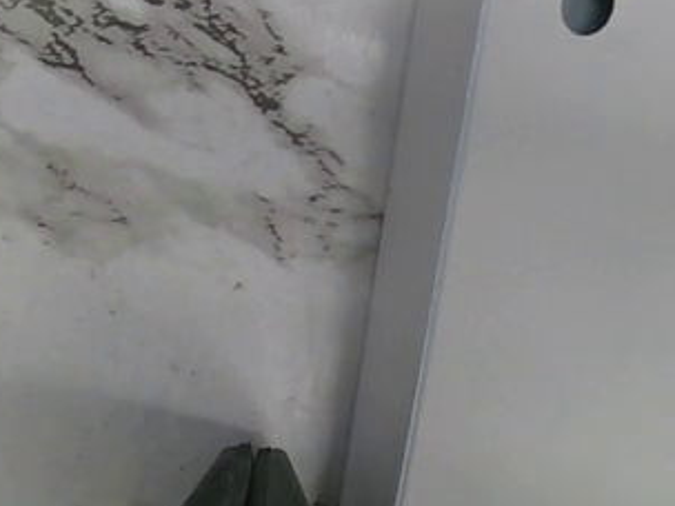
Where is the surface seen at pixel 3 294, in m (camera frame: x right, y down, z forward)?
(-0.052, 0.006, 0.132)

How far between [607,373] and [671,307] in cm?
1.6

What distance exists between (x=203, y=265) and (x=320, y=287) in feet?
0.07

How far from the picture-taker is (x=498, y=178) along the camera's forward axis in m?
0.14

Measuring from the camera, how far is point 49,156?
13.0cm

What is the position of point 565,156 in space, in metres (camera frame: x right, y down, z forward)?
(0.037, -0.015, 0.147)

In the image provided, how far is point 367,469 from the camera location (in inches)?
5.83

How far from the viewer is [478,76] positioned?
5.50 inches

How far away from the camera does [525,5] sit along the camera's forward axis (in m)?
0.14

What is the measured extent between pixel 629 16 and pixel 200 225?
76 millimetres

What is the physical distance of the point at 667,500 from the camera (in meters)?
0.16

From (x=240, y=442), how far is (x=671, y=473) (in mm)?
82

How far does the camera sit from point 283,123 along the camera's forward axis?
0.14 meters

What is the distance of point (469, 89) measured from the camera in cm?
13.6

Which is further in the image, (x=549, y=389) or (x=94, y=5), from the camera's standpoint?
(x=549, y=389)

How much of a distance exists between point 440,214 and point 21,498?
8.4 cm

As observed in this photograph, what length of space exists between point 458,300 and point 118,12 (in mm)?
69

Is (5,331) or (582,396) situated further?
(582,396)

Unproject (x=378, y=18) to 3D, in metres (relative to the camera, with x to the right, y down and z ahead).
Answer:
(0.006, -0.035, 0.137)

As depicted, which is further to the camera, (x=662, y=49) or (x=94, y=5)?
(x=662, y=49)

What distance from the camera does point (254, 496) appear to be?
0.12 metres
